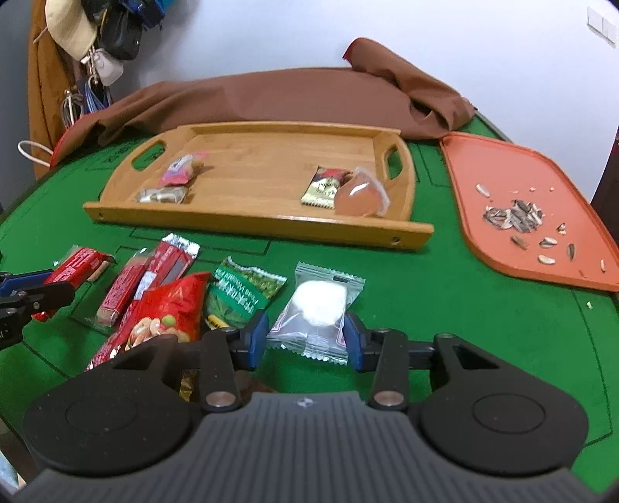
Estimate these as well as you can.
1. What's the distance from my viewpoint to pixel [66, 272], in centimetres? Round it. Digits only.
16
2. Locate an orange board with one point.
[502, 173]
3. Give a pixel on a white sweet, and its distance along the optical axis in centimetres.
[317, 309], 14cm
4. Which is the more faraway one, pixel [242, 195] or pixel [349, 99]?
pixel [349, 99]
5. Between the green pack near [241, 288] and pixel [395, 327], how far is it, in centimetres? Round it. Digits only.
11
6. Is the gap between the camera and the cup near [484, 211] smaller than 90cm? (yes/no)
cup not visible
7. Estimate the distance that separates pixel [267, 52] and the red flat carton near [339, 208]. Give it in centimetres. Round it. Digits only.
red flat carton not found
